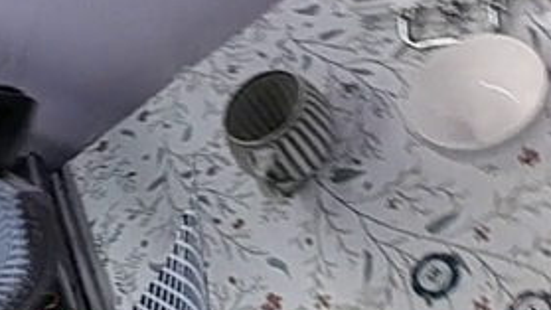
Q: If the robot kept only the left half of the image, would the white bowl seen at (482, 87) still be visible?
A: No.
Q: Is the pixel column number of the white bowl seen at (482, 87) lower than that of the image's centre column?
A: No.
